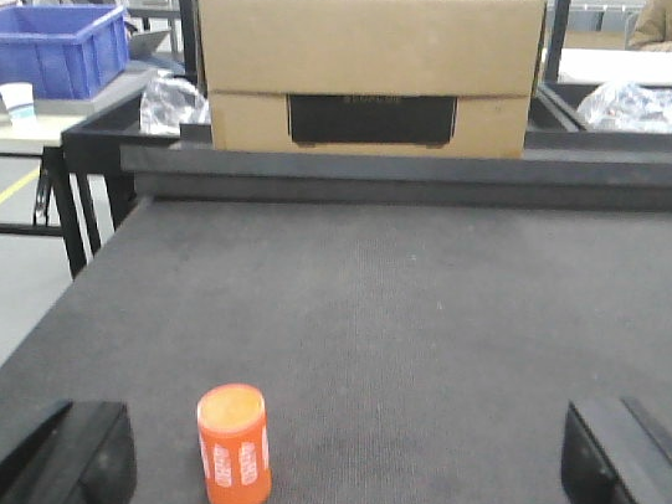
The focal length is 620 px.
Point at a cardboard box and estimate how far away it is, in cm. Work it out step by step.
Pixel: (369, 72)
Endpoints: (205, 69), (534, 75)
Span in pixels = sqrt((534 - 205)**2 + (75 - 69)**2) = 329 px
Actual span ~ 46.2 cm
Depth = focal length * actual span / span in pixels = 620 * 46.2 / 329 = 87.1 cm
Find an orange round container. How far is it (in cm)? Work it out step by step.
Pixel: (230, 412)
Endpoints: (201, 452), (267, 446)
Span in pixels = sqrt((267 - 201)**2 + (452 - 446)**2) = 66 px
Actual span ~ 4.4 cm
Depth = focal length * actual span / span in pixels = 620 * 4.4 / 66 = 41.3 cm
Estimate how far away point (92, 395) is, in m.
0.555
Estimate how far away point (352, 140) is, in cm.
92.0
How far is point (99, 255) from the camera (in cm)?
79.5
